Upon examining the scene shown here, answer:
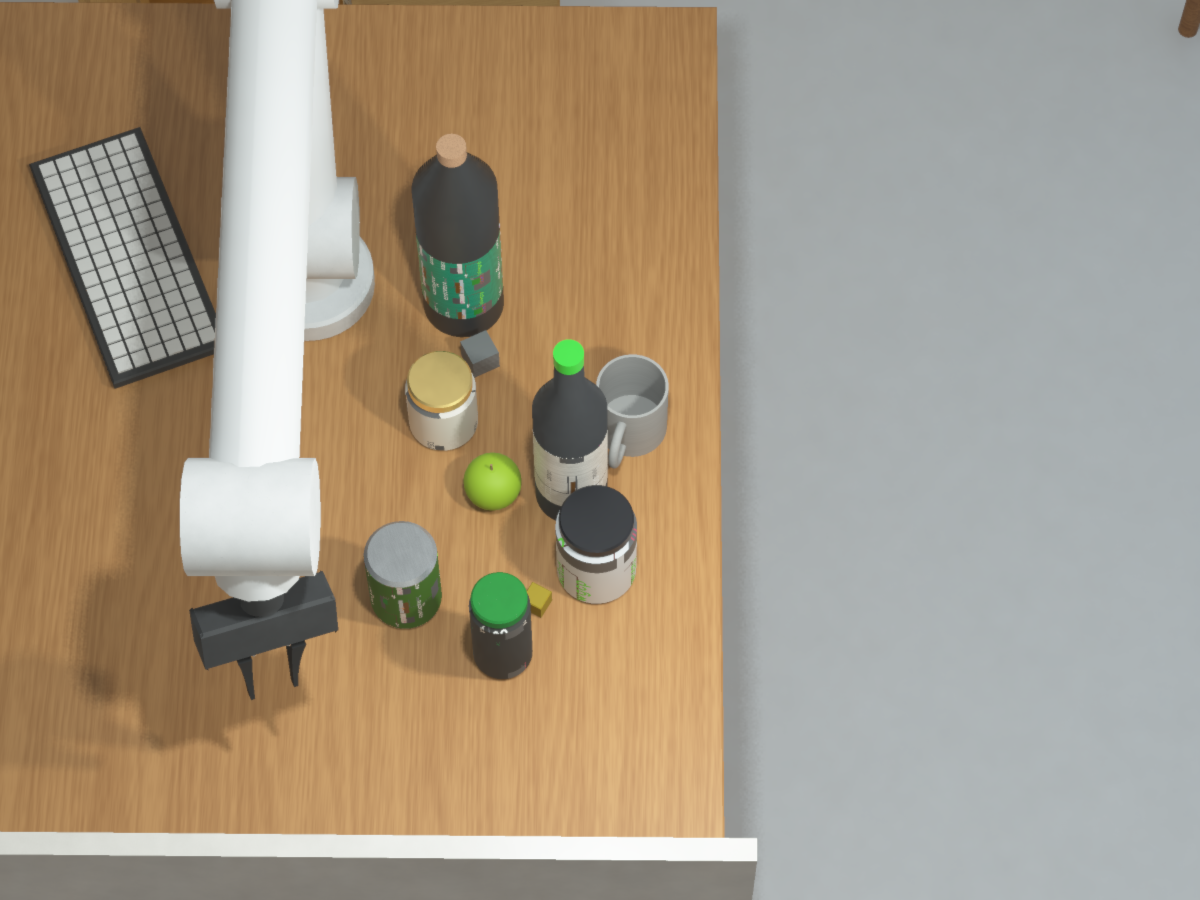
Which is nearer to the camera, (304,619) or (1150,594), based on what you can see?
(304,619)

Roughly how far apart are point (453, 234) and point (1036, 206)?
1412mm

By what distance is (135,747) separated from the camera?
3130 mm

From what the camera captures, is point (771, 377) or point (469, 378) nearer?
point (469, 378)

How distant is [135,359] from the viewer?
10.880ft

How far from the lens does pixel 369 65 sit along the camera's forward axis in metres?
3.510

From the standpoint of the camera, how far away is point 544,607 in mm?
3186

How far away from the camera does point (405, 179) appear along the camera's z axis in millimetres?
3440

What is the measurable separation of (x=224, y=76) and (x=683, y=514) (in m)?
0.753

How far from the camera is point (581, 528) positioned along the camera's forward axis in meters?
3.105

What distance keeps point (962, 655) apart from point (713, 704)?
945 mm

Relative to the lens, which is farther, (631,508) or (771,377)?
(771,377)

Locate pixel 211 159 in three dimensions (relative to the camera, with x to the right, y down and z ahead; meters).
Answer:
(-0.433, -0.324, 3.452)

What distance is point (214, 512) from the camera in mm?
2772

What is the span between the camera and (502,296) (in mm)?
3341

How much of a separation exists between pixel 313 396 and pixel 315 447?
0.202 ft

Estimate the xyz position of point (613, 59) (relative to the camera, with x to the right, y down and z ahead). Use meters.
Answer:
(0.015, -0.443, 3.513)
